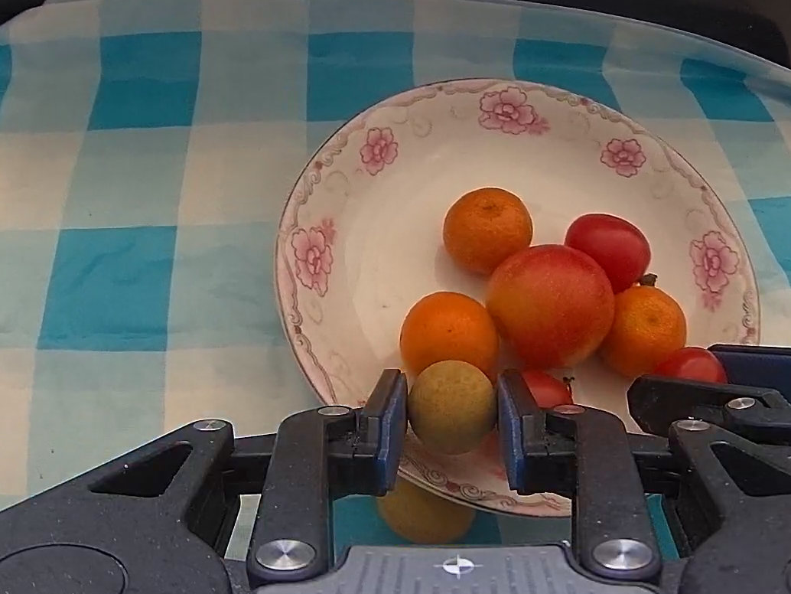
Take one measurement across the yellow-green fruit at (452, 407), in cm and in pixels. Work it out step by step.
True size ≈ 2.6 cm
Edges: (452, 360), (452, 455)
Size in pixels = 455 − 360 = 95 px
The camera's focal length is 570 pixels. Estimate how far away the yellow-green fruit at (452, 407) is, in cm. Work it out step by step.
Distance = focal length × true size ÷ size in pixels = 570 × 2.6 ÷ 95 = 15.6 cm
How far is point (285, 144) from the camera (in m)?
0.253
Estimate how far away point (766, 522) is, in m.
0.061
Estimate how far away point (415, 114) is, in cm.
23.9
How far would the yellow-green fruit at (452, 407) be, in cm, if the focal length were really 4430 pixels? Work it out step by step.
Distance = focal length × true size ÷ size in pixels = 4430 × 2.6 ÷ 95 = 121.2 cm
